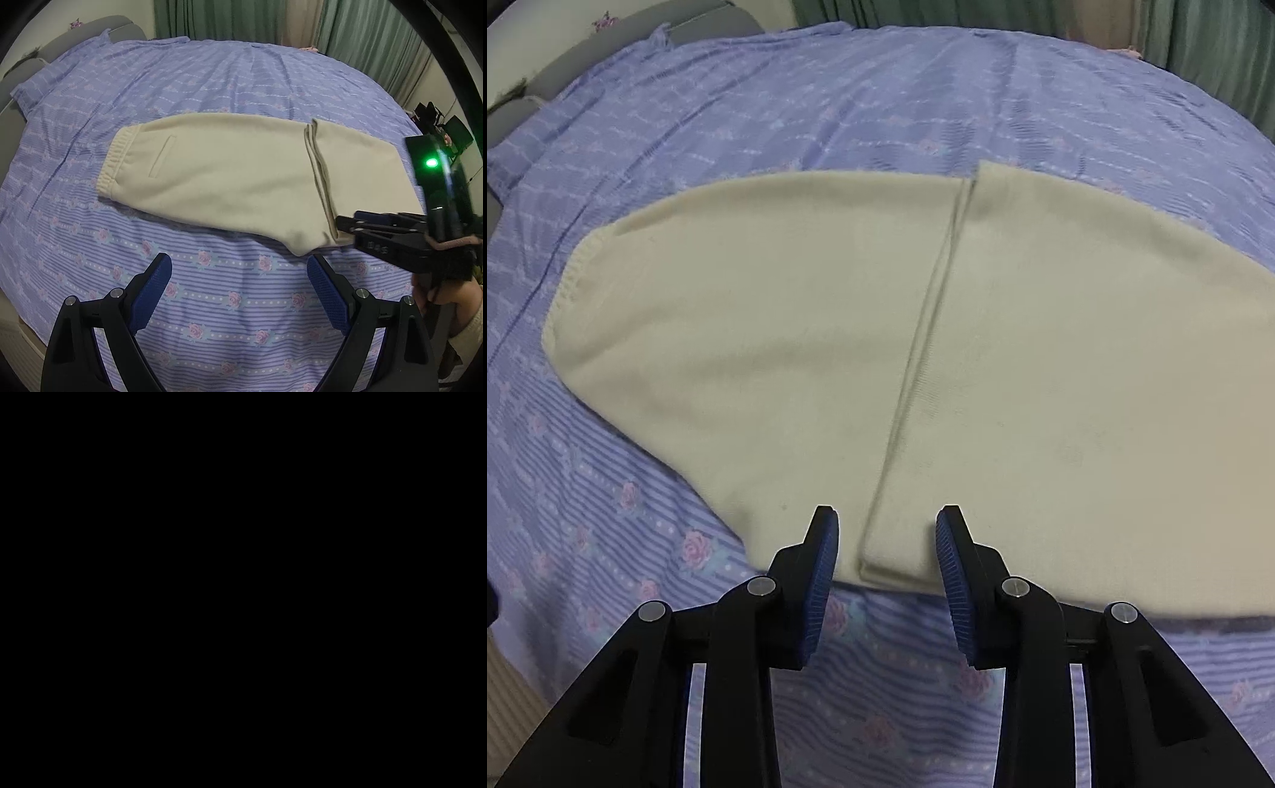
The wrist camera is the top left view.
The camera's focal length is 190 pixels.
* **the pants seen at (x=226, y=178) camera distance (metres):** 0.269
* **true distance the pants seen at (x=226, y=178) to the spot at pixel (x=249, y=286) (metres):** 0.156
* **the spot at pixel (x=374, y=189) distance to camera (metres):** 0.286
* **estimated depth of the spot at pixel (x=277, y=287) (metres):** 0.223
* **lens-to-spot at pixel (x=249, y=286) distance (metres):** 0.225
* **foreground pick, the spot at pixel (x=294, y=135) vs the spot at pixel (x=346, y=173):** spot at pixel (x=346, y=173)
